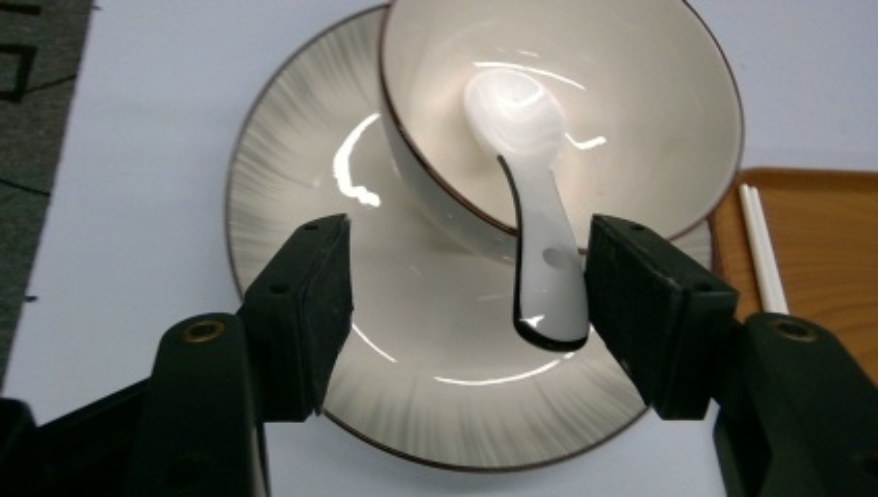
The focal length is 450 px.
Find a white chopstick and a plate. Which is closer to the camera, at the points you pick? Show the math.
White chopstick: at (773, 297), depth ~ 20.0 cm
Plate: at (473, 402), depth ~ 16.6 cm
Compare the depths: 16.6 < 20.0
Closer to the camera: plate
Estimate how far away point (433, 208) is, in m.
0.13
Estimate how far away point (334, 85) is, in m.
0.18
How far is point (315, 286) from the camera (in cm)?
7.6
